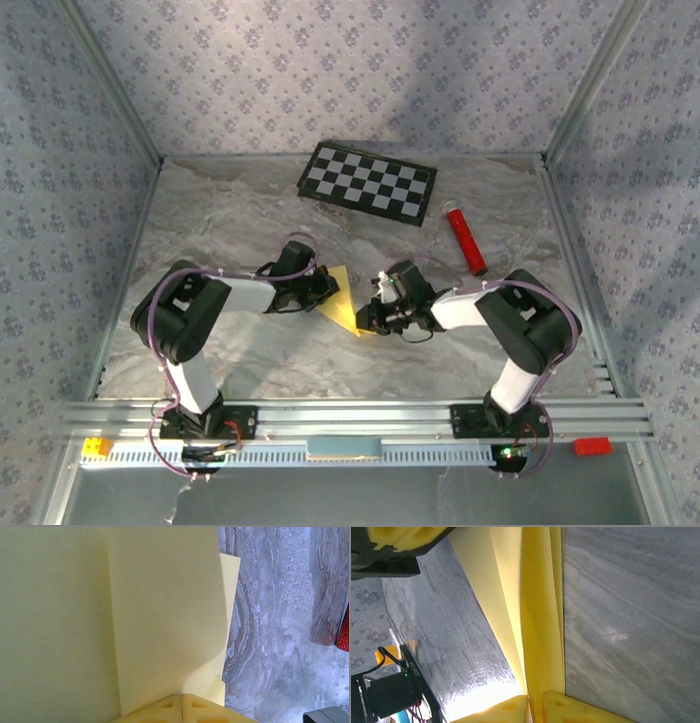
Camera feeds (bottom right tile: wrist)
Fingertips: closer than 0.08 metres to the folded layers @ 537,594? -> Yes
